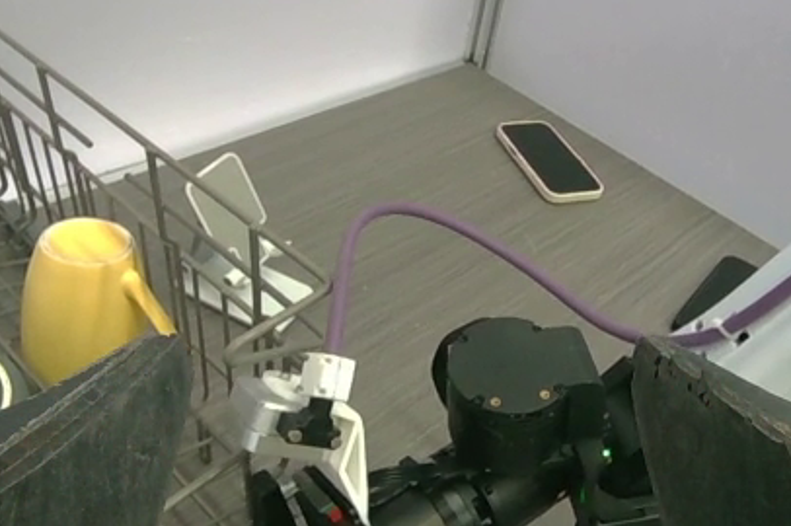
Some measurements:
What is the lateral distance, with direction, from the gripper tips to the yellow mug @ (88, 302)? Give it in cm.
Looks like 20.6 cm left.
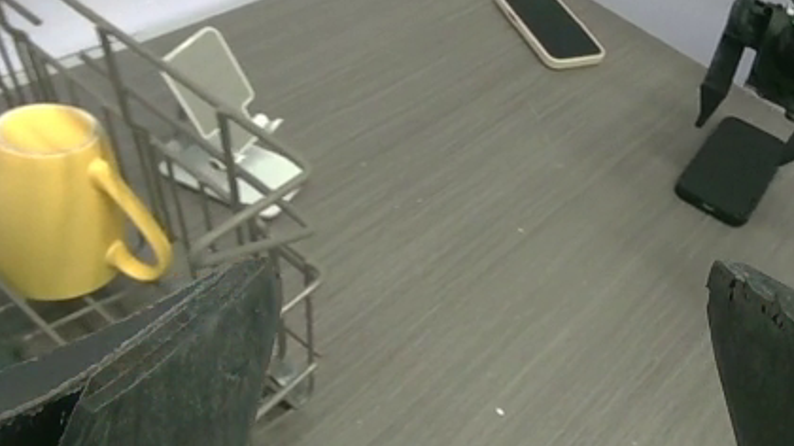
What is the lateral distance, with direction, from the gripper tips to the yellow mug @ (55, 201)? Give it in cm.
Looks like 25.5 cm left.
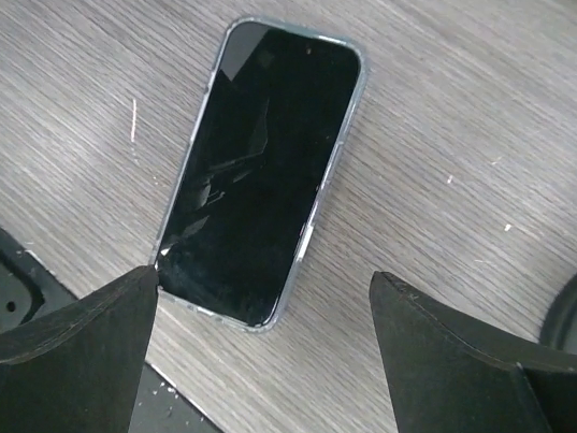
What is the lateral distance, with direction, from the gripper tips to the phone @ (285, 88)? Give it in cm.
Looks like 1.0 cm right.
